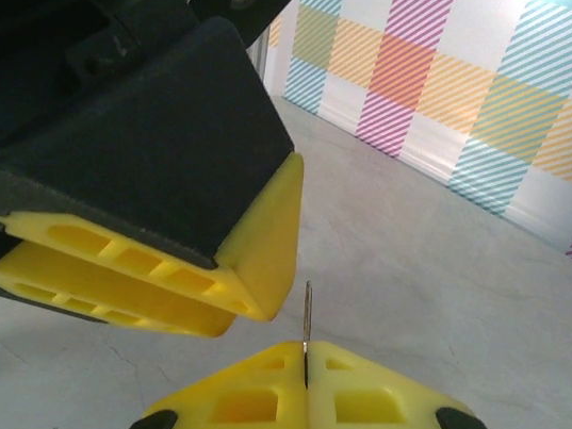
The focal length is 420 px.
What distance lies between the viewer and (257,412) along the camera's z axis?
0.242 ft

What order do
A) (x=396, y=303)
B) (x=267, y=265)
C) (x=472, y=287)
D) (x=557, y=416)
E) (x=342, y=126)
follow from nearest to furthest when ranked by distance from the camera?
(x=267, y=265) → (x=557, y=416) → (x=396, y=303) → (x=472, y=287) → (x=342, y=126)

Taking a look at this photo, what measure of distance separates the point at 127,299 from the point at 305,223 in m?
0.37

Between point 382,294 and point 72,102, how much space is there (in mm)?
371

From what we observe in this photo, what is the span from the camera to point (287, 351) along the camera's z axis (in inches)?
3.39

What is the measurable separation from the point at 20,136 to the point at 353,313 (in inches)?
13.69

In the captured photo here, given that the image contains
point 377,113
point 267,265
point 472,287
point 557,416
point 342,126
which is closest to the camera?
point 267,265

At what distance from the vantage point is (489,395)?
330 mm

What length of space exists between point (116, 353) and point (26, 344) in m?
0.07

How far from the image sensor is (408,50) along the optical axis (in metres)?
0.59

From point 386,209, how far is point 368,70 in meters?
0.25

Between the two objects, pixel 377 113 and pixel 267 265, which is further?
pixel 377 113

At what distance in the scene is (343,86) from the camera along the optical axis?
686 millimetres

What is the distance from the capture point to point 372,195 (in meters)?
0.55

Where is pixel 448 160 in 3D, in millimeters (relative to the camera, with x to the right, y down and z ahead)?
(235, -78, 593)

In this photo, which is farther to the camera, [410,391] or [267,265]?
[267,265]

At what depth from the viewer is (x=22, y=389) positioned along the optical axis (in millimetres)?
284

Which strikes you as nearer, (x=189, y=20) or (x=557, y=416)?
(x=189, y=20)

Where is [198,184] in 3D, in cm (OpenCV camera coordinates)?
(-1.5, -0.5, 7.4)

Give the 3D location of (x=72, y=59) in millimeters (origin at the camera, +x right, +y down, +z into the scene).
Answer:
(-36, -26, 71)

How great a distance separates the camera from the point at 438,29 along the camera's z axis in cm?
54.8

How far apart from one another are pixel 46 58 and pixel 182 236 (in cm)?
4.1

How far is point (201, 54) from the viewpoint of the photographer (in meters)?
0.08
